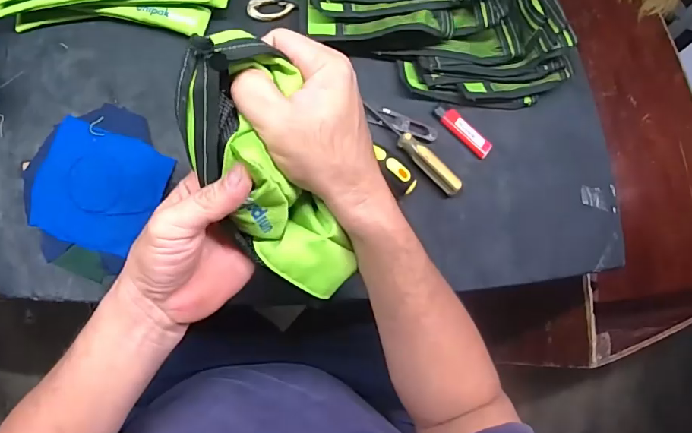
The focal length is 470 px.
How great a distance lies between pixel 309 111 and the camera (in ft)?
0.910

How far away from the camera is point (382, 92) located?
1.763 ft

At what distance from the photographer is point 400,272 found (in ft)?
1.092

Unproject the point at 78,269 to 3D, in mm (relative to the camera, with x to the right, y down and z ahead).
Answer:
(-265, 58, 411)

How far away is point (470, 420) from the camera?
36.3 centimetres

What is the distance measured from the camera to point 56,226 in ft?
1.326

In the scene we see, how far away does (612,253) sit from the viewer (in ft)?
1.849

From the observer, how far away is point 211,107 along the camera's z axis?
26.2 cm

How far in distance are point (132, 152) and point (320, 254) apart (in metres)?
0.246

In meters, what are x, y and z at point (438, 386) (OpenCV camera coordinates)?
(0.084, 0.141, 0.371)

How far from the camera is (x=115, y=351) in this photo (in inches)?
11.48

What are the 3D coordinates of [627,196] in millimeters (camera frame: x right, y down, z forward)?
(936, -41, 1312)

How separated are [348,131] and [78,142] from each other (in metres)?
0.316

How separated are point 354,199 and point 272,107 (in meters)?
0.081

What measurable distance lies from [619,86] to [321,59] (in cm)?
132.8

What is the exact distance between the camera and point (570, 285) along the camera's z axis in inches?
30.65

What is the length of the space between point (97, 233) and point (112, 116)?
0.440 feet
